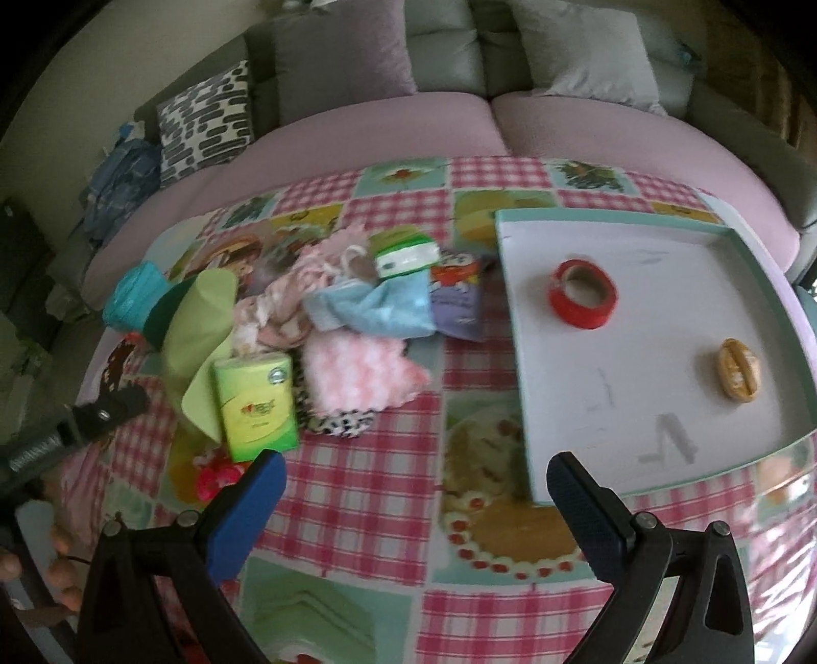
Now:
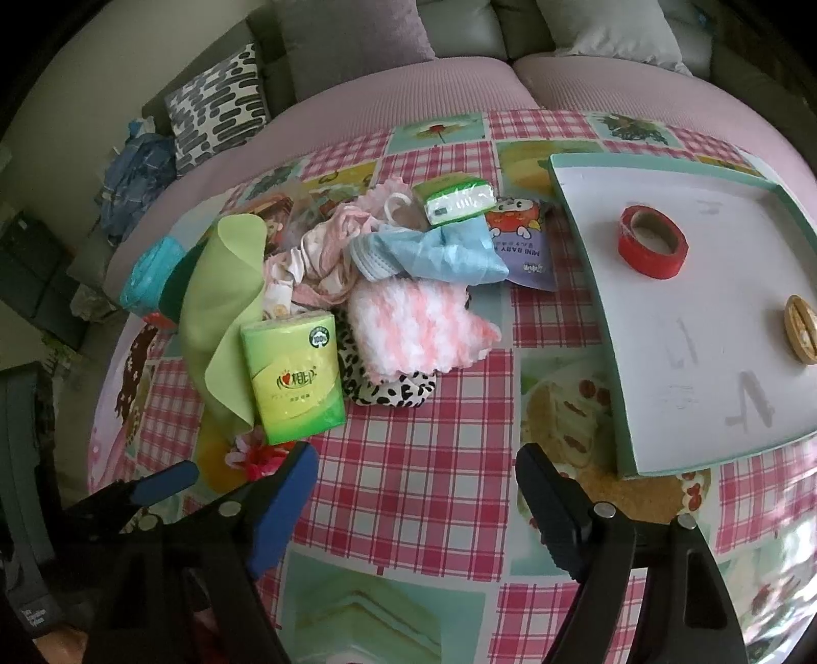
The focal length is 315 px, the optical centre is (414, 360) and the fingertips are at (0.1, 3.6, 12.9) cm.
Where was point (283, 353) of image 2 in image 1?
[247, 388]
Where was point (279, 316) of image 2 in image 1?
[245, 354]
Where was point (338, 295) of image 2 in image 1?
[295, 340]
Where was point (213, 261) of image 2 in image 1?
[192, 307]
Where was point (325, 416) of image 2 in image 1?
[281, 441]
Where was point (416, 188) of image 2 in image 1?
[372, 239]
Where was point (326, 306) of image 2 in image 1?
[285, 348]
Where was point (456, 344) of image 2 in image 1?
[390, 387]
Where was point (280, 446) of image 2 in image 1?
[240, 462]
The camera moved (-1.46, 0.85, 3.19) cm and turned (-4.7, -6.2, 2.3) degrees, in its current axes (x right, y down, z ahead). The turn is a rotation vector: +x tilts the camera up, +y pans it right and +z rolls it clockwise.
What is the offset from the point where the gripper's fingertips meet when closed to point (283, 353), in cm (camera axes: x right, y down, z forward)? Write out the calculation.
Same point in image 1: (247, 388)
Lens distortion: too large to triangulate
Estimated depth ≈ 13.7 cm
Right of the camera ≈ -6.1 cm
Down from the camera ≈ -0.4 cm
Offset = (right, down, depth) - fingertips = (-6.1, -0.4, 13.7) - (0.1, 3.6, 12.9) = (-6.2, -4.0, 0.8) cm
Would closing now pinch that exact spot? no
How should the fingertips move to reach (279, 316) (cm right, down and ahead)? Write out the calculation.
Same point in image 1: (245, 354)
Lens distortion: too large to triangulate
Estimated depth ≈ 15.5 cm
Right of the camera ≈ -7.2 cm
Down from the camera ≈ -2.4 cm
Offset = (right, down, depth) - fingertips = (-7.2, -2.4, 15.5) - (0.1, 3.6, 12.9) = (-7.3, -6.0, 2.6) cm
Would closing now pinch that exact spot? no
